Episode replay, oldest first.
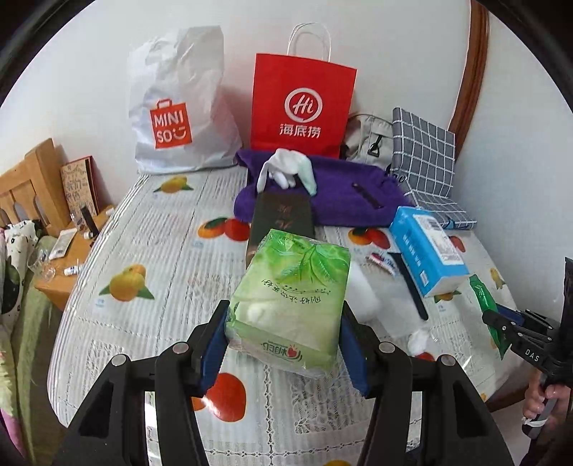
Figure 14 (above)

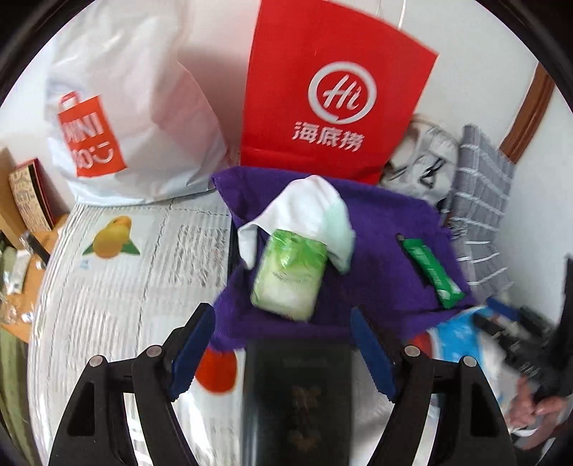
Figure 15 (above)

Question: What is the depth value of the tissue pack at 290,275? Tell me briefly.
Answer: It's about 19.6 centimeters away.

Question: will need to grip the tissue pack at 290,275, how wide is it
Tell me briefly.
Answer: I'd say 5.9 centimeters.

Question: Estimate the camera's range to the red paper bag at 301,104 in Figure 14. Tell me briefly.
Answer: I'd say 41.6 centimeters.

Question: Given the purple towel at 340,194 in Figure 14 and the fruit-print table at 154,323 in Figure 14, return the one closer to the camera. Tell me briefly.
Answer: The fruit-print table is in front.

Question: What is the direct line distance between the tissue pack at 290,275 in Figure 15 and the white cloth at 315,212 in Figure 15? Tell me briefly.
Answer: Estimated: 8.6 centimeters.

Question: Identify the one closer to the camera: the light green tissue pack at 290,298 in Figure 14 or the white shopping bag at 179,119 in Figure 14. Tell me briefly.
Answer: It's the light green tissue pack.

